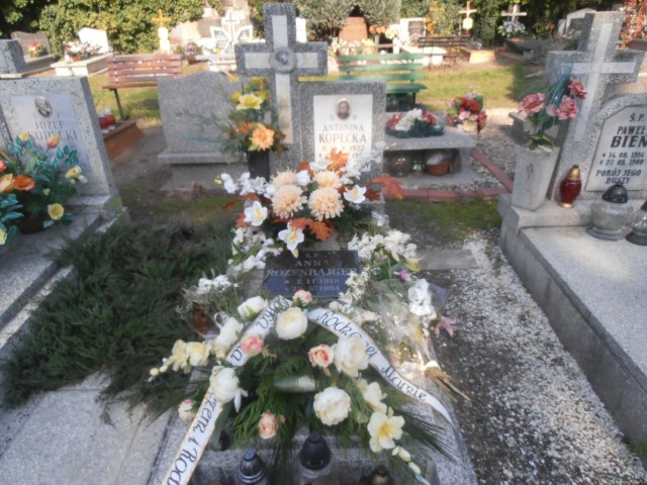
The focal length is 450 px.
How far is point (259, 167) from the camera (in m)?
2.88
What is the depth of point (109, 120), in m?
4.67
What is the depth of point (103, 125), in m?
5.04
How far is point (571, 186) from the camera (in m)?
2.48
